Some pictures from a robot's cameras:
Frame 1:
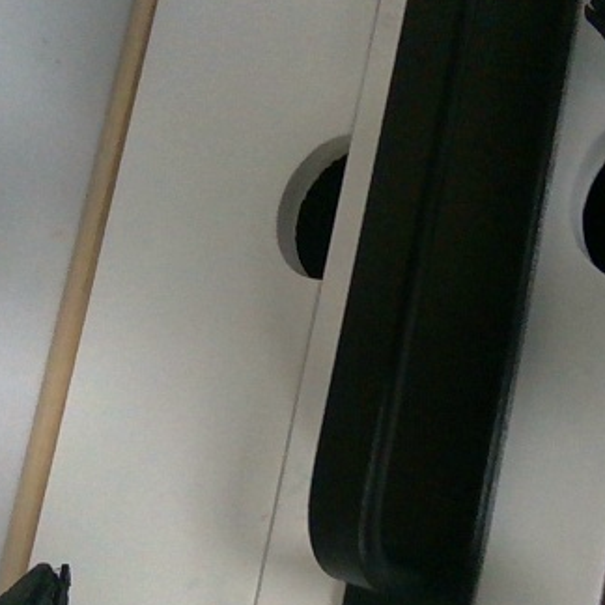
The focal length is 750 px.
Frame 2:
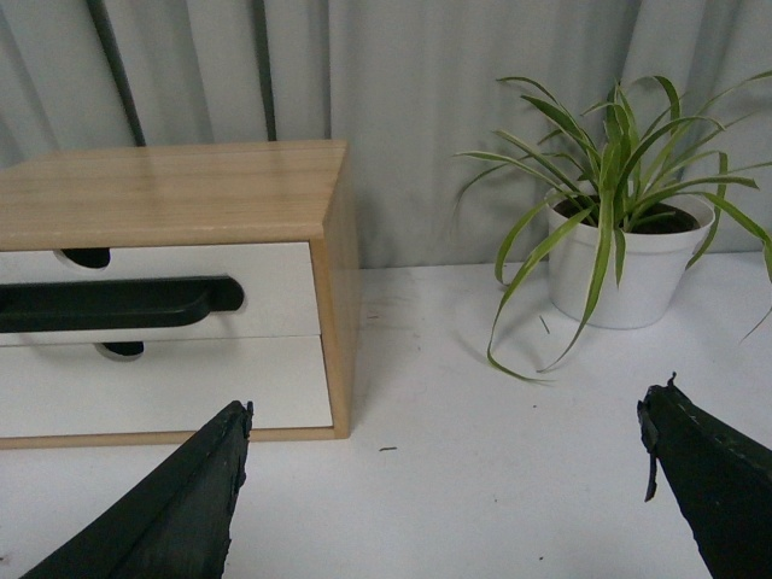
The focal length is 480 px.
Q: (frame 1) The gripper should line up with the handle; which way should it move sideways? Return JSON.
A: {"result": "right"}
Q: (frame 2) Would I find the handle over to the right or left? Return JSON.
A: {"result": "left"}
